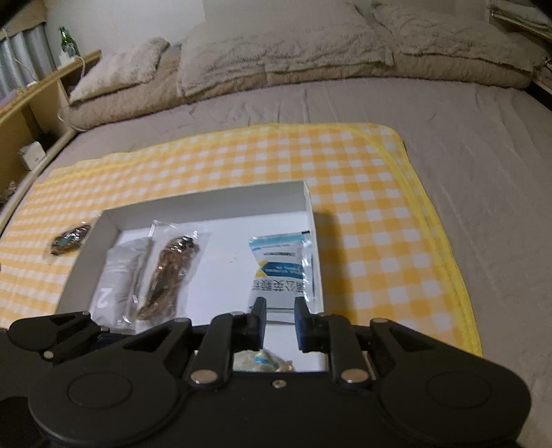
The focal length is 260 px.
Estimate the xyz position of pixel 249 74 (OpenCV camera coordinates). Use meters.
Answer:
(-0.099, -0.503, 0.666)

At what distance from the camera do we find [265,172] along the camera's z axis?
1.322 feet

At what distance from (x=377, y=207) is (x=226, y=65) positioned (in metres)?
0.662

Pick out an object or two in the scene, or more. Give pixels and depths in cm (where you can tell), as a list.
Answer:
- grey bed sheet (449, 114): 48.3 cm
- yellow checked cloth (373, 221): 31.6 cm
- wooden shelf (31, 100)
- sachet (283, 269): 25.6 cm

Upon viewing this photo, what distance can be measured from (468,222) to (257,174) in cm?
33.0

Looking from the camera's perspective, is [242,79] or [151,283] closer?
[151,283]

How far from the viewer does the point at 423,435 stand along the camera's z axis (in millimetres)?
32

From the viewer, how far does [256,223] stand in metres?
0.331

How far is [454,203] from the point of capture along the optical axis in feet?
1.031

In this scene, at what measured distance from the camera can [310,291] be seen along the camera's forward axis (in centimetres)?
25.5

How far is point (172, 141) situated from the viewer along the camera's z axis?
533 mm

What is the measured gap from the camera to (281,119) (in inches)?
20.58

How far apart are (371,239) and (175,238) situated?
9.76 inches

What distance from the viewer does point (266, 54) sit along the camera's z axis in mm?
643

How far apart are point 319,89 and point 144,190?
0.529m

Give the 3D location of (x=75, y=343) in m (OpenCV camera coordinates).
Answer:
(-0.142, 0.072, 0.123)

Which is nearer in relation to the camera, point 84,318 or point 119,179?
point 84,318

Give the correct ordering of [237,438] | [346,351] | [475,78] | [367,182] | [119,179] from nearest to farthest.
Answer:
[237,438] → [346,351] → [367,182] → [119,179] → [475,78]
